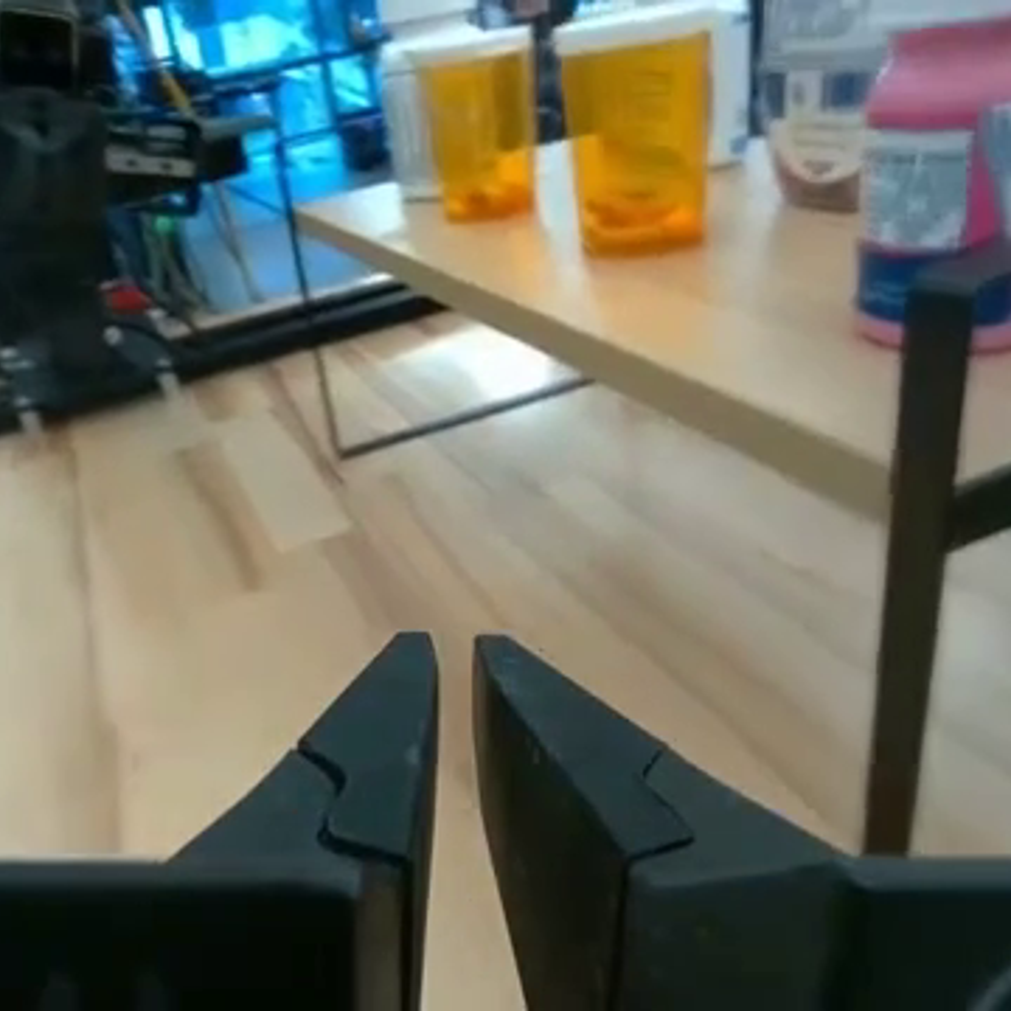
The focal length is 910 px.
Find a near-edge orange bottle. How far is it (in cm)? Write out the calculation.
Pixel: (636, 54)
Edges: (568, 130), (709, 130)
Span in pixels = 709 - 568 = 141 px
Physical span ≈ 4.1 cm
Distance = focal length * physical span / span in pixels = 910 * 4.1 / 141 = 26.5 cm
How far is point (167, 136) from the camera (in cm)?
52.5
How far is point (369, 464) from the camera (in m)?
0.530
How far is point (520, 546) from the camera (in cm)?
42.3
